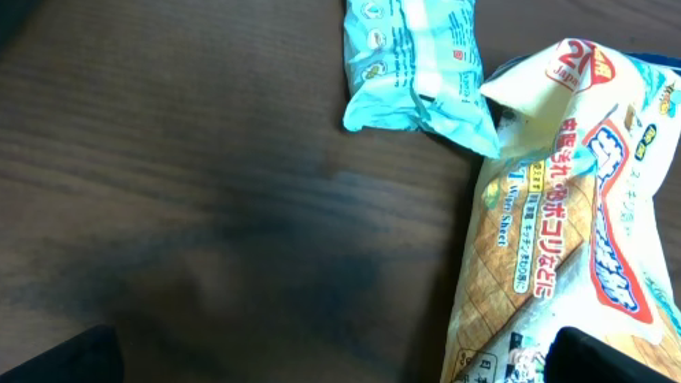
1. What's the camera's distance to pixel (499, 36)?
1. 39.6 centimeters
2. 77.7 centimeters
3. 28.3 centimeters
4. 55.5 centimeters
3
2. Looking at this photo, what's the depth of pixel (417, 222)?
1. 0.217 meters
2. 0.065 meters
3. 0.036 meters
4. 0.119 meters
1
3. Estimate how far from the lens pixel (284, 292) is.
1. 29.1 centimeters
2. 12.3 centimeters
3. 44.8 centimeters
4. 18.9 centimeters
4
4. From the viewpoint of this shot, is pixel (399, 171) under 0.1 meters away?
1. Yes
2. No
2
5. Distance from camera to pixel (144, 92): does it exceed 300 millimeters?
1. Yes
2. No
2
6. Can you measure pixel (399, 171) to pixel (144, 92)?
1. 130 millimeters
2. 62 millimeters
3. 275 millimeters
1
